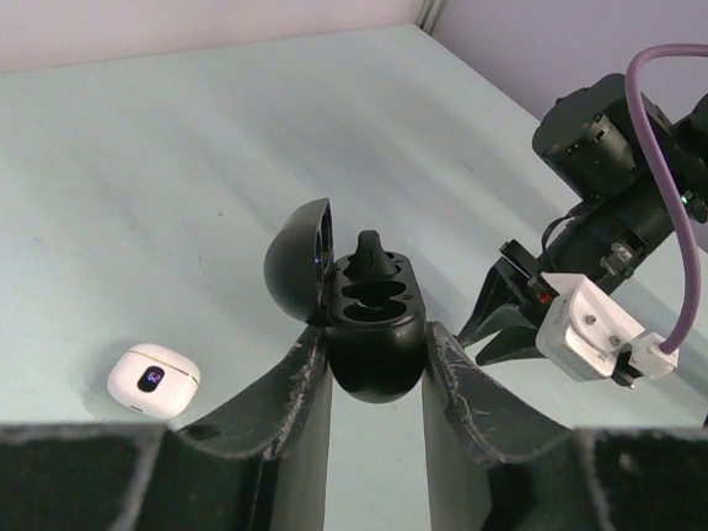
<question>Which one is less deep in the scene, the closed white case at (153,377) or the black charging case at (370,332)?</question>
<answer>black charging case</answer>
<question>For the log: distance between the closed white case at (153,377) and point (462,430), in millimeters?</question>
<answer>316</answer>
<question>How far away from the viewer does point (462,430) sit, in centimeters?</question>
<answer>7.6</answer>
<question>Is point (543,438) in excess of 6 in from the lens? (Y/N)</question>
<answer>N</answer>
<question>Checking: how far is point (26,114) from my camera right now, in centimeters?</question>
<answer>50.1</answer>
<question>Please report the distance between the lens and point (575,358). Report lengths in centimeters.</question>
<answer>29.1</answer>
